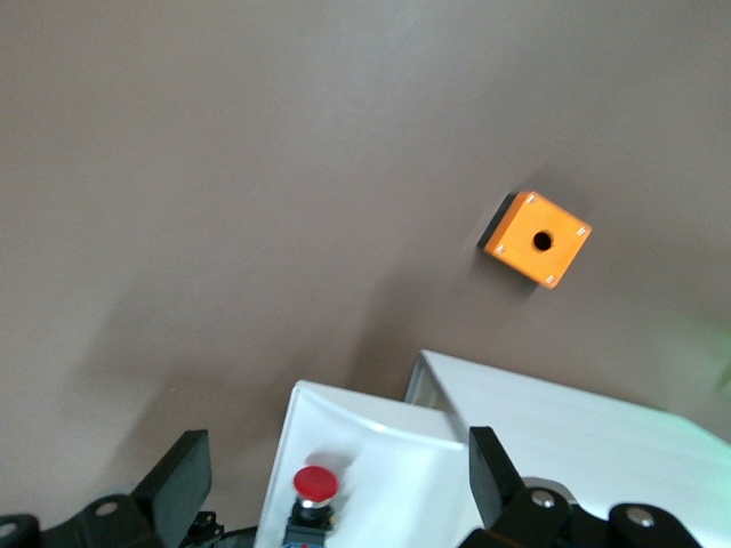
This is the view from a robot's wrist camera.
Operator: Next, the distance between the spot at (224, 403) and the orange box @ (538, 236).
(1) 10.6 cm (2) 40.3 cm (3) 5.4 cm (4) 20.7 cm
Robot: 2
Operator: I want the one farther from the camera, the orange box @ (538, 236) or the spot at (243, 448).
(1) the spot at (243, 448) (2) the orange box @ (538, 236)
Robot: 1
Operator: Work out how far the spot at (709, 282) is from the spot at (160, 34).
(1) 68.2 cm (2) 35.3 cm
Robot: 1
Operator: Are the camera and the spot at (160, 34) separated by more than 33 cm?
(1) No (2) Yes
Robot: 2
Operator: Report the depth value at the spot at (224, 403).
(1) 81.2 cm (2) 34.0 cm (3) 52.6 cm (4) 125.5 cm
Robot: 3
Operator: What's the depth to the spot at (709, 282)?
(1) 26.3 cm (2) 13.1 cm (3) 52.9 cm (4) 106.5 cm
Robot: 3
Operator: Work out how far the spot at (202, 59) is from the camera's viewpoint.
(1) 9.8 cm (2) 21.2 cm (3) 45.7 cm (4) 98.7 cm
Robot: 3
Operator: does the spot at (119, 113) exceed 25 cm in distance from the camera
(1) Yes (2) No
Robot: 1
